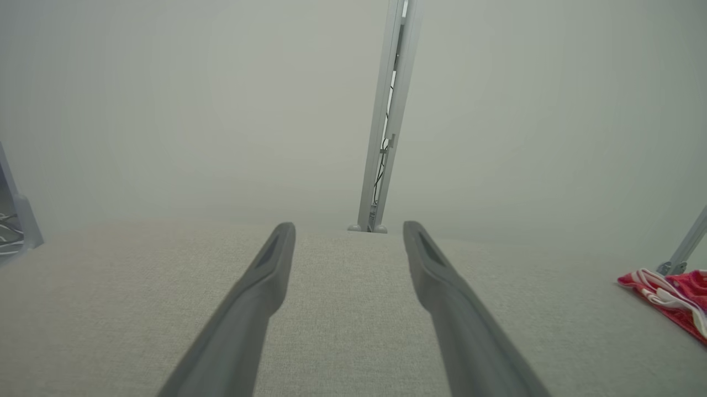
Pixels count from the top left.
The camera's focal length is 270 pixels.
**Quick one: depth of pixel (495, 19)? Answer in centimeters. Format: JSON**
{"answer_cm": 57.7}

**I need to know: is pixel (362, 268) nearer the camera than pixel (405, 116) is? Format: JSON**
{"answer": true}

**Tell me the distance from the viewpoint to pixel (497, 202). Answer in centimeters. Format: JSON**
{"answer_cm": 74.1}

**Please determine how far apart pixel (597, 45) and pixel (362, 268) are. Answer in centimeters. Format: JSON**
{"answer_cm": 76.0}

**Give me the direct distance from pixel (615, 14) to pixel (285, 35). Answer in centimeters. Format: JSON**
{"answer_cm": 73.4}

**camera to pixel (597, 45) distance pls
Answer in centimeters. Format: JSON**
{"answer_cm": 59.6}

**Tell me the distance from the camera to pixel (615, 14). Answer in centimeters. Format: JSON**
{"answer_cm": 56.7}

